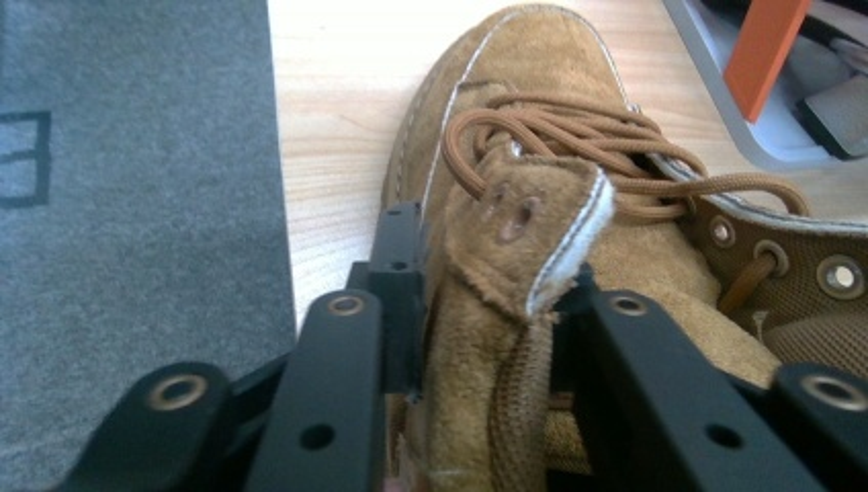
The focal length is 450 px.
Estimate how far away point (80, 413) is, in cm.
68.7
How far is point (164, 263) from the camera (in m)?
0.785
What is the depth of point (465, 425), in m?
0.075
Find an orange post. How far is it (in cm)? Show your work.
Pixel: (748, 78)
Endpoints: (737, 42), (782, 62)
Size in pixels = √((782 − 737)² + (62 − 42)²) = 49 px
Physical size ≈ 3.0 cm
Distance from the camera = focal length × physical size / size in pixels = 450 × 3.0 / 49 = 27.6 cm
